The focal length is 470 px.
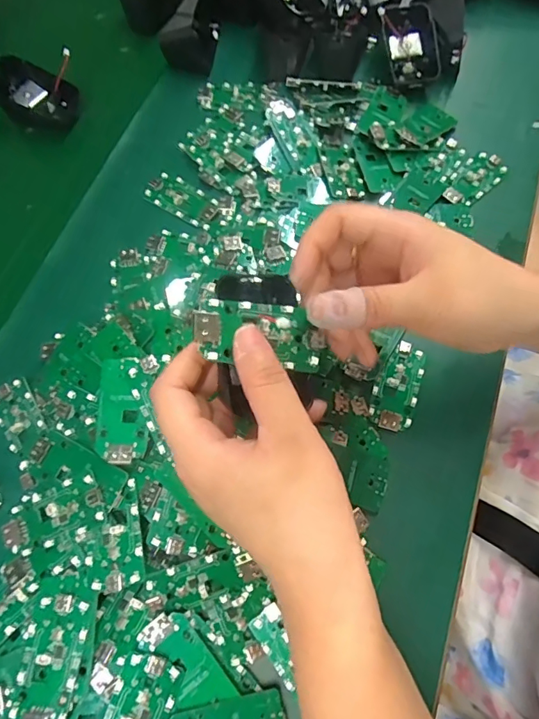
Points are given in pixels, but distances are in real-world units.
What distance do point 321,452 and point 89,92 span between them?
498 millimetres

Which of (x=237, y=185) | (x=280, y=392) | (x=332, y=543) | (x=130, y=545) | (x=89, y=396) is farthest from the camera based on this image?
(x=237, y=185)

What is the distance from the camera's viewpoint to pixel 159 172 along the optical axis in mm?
390

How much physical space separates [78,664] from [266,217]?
1.028 feet

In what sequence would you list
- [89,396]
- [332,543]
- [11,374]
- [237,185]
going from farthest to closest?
[237,185] → [11,374] → [89,396] → [332,543]

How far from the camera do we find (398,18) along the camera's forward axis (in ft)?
1.353

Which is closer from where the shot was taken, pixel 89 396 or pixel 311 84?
pixel 89 396

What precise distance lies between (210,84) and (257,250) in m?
0.192

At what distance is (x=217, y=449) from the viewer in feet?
0.623

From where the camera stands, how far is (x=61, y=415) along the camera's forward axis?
292 mm

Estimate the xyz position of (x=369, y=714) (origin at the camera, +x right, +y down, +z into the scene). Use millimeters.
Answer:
(36, 129, 170)

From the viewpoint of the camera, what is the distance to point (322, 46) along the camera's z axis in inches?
15.70

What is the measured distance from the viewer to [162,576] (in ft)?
0.856

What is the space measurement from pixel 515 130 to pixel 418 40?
0.118 metres

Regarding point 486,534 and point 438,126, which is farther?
point 438,126

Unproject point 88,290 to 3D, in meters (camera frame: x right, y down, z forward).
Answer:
(-0.137, -0.052, 0.353)

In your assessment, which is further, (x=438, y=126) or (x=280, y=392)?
(x=438, y=126)

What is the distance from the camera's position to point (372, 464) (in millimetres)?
298

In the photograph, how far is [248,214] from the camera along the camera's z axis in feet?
1.202

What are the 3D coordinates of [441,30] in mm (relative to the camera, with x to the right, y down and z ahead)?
(150, -287, 408)

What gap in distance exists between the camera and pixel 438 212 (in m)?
0.369

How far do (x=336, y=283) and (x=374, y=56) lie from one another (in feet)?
1.007

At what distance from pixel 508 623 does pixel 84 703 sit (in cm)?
25.2
